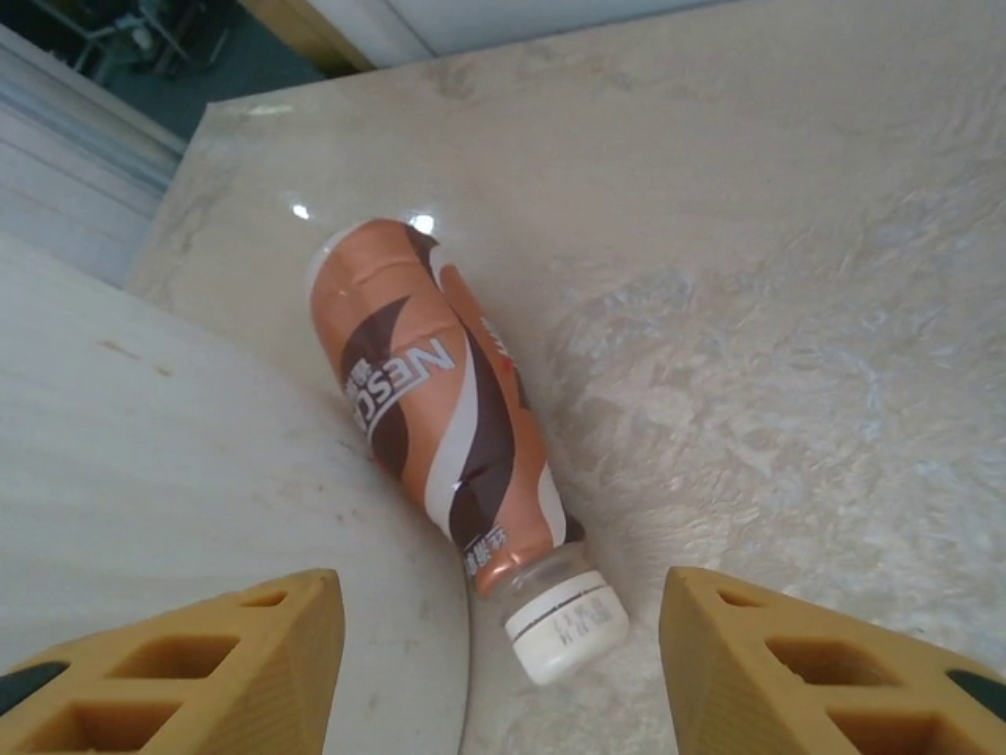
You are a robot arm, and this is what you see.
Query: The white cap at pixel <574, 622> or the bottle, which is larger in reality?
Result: the bottle
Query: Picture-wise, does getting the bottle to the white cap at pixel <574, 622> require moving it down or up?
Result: down
